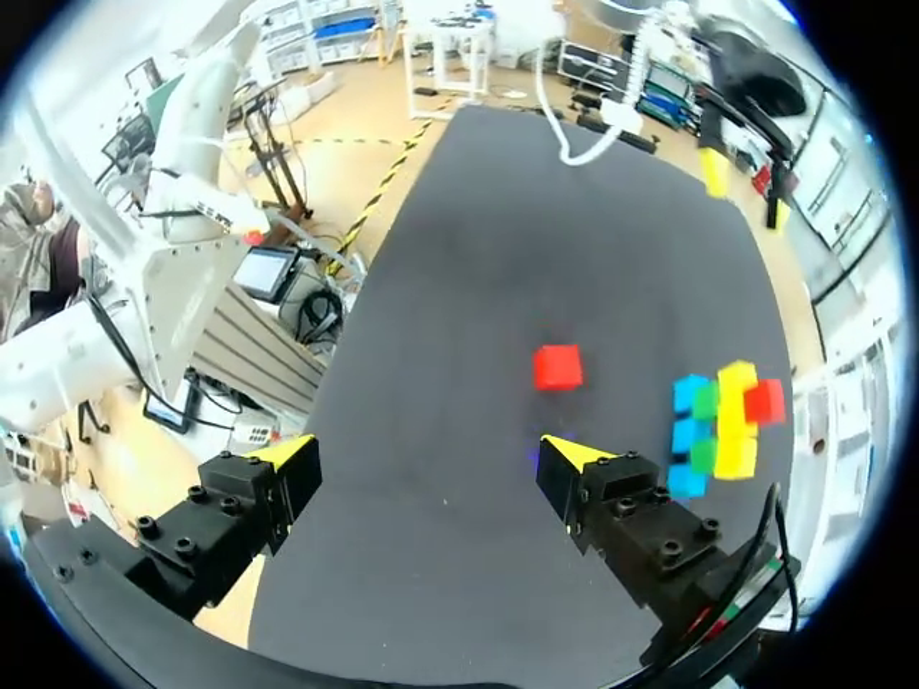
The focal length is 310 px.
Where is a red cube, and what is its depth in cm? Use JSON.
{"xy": [556, 362], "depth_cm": 22.4}
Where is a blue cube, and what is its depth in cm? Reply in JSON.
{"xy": [687, 386], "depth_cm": 22.2}
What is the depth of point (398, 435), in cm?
23.0
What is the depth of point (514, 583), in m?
0.176
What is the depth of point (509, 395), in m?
0.243
